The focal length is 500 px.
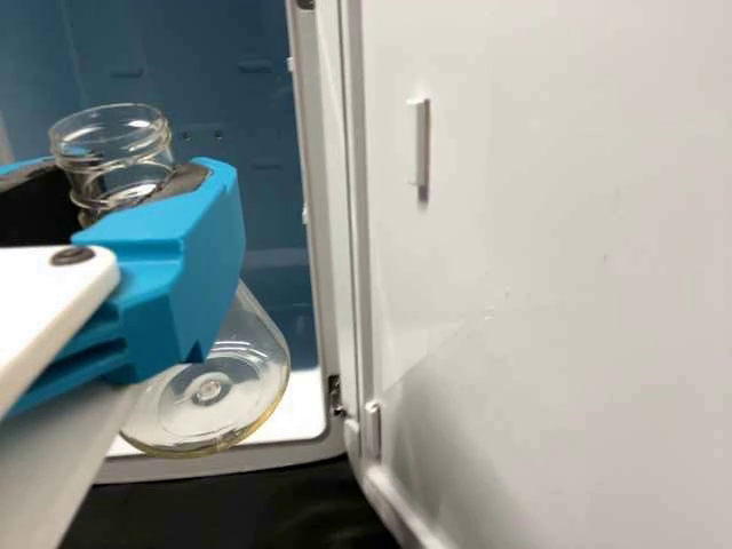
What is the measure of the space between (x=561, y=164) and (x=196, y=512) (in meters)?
0.318

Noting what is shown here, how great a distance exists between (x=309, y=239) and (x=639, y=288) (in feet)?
0.668

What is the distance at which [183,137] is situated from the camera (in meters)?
0.463

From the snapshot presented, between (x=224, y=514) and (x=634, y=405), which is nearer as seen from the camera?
(x=634, y=405)

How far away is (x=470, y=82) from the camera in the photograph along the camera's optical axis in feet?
0.563

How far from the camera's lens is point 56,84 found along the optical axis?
1.368ft

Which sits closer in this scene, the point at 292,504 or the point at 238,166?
the point at 292,504

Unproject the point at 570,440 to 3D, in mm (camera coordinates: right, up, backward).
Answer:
(70, -55, -168)

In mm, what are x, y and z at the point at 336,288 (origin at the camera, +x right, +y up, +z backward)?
(-15, -8, -308)

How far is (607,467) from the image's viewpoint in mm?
156

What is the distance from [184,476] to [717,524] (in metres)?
0.331

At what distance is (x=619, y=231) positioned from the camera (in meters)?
0.135

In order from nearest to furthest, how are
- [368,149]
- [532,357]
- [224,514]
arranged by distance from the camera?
[532,357] < [368,149] < [224,514]

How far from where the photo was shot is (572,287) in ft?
0.501

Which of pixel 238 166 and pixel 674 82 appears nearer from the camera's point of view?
pixel 674 82

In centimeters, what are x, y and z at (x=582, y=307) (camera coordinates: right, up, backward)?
(6.7, -1.0, -15.1)

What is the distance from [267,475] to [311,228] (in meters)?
0.187

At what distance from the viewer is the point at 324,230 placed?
29.8cm

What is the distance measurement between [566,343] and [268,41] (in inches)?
15.24

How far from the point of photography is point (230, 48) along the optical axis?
0.437m

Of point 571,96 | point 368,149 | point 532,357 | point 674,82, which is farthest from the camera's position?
point 368,149

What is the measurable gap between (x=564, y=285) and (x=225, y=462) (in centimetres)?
29.2

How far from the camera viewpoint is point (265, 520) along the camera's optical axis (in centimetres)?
32.7
